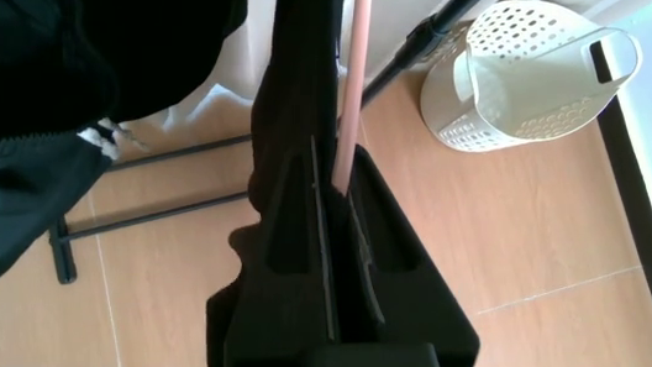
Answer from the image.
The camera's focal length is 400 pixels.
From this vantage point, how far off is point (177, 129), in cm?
116.3

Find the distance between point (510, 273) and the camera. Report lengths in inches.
51.4

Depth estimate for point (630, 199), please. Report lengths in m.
1.383

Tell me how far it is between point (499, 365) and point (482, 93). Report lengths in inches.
33.0

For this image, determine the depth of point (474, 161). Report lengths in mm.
1327

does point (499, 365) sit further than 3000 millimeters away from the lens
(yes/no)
no

